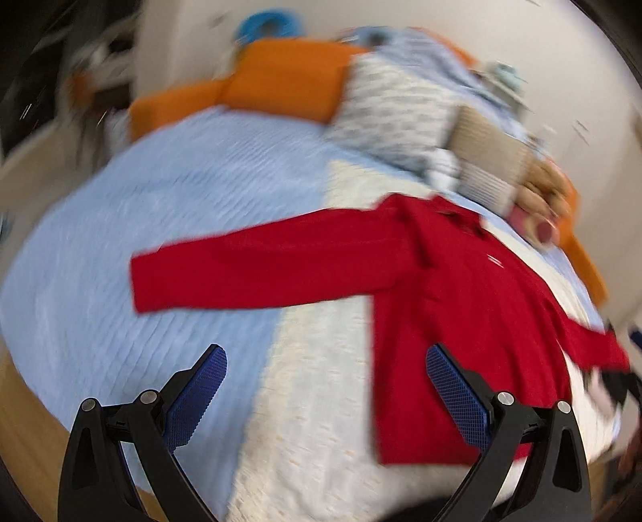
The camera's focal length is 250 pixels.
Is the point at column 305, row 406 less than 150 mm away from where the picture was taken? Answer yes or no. No
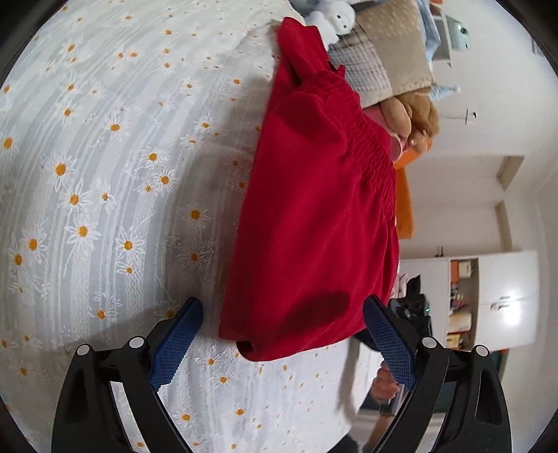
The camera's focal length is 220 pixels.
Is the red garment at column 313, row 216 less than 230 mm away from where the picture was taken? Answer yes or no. Yes
